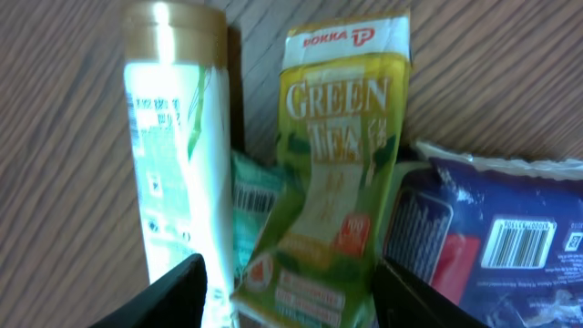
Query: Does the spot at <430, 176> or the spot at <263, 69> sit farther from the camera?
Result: the spot at <263, 69>
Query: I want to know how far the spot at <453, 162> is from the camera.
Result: 117mm
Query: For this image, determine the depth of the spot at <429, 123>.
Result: 174mm
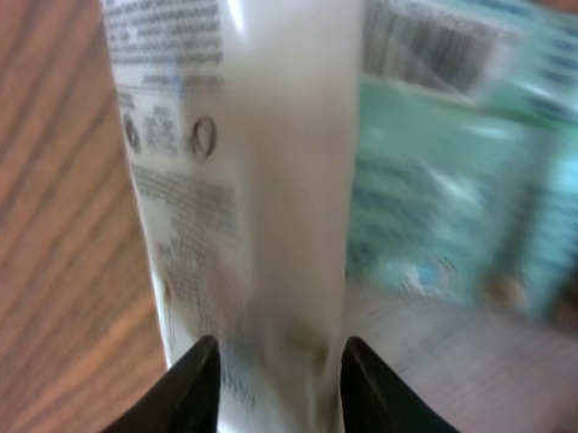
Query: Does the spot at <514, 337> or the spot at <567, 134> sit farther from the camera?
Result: the spot at <514, 337>
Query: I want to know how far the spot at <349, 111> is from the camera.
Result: 99mm
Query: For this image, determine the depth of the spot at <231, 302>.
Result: 107mm
